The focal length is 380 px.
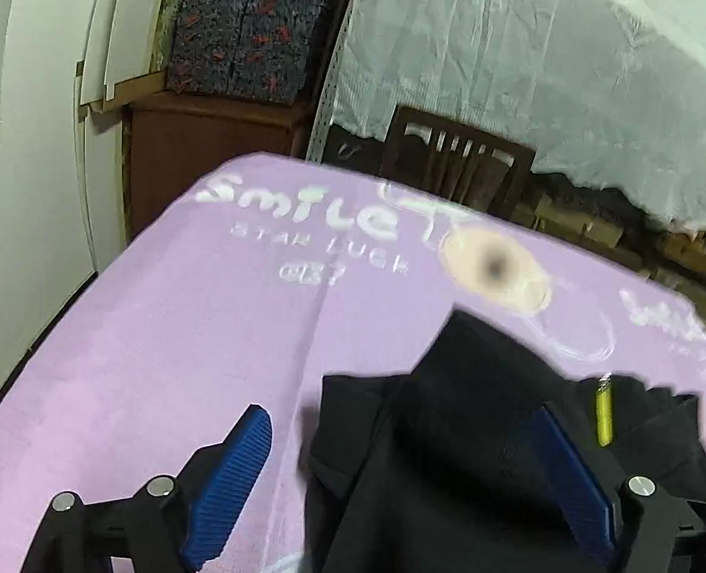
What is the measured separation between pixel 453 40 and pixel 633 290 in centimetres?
72.8

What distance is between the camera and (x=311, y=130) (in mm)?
1102

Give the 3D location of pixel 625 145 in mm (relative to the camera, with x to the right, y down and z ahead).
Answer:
(797, -443, 877)

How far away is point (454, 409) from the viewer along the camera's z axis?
19.5cm

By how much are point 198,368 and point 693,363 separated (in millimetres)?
657

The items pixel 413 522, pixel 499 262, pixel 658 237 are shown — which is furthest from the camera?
pixel 658 237

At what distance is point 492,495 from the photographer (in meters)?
0.167

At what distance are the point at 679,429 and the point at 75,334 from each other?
0.456 metres

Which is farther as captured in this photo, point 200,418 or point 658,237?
point 658,237

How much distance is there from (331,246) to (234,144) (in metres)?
0.821

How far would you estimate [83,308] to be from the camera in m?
0.253

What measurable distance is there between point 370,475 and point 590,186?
3.794 feet

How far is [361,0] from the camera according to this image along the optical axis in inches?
30.28

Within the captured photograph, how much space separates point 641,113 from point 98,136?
1.654m

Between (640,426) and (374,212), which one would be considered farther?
(374,212)

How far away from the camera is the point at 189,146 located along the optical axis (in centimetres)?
106.3

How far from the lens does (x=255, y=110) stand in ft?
3.433

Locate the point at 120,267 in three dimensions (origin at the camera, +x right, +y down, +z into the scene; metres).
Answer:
(-0.213, -0.020, 0.302)

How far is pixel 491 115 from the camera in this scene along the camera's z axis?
2.952 feet

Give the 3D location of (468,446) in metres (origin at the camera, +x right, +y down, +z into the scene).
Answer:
(0.059, 0.083, 0.180)

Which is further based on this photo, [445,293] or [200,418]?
[445,293]

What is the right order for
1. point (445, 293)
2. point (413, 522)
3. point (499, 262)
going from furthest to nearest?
point (499, 262)
point (445, 293)
point (413, 522)

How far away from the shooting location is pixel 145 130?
1.046 meters
